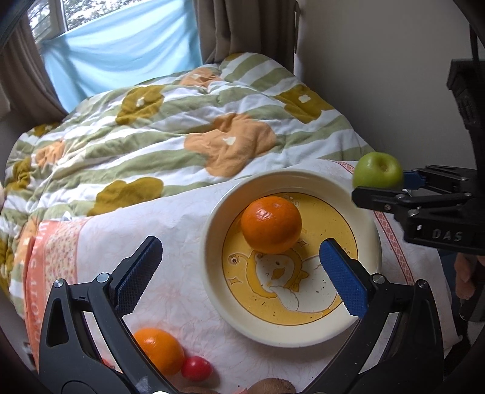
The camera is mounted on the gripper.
**Question:** Provide the 3D position vector of the small green apple in the camera's frame, axes x right, y down, z forward, in cm.
**Answer:** 11.4, -1.3, 12.5

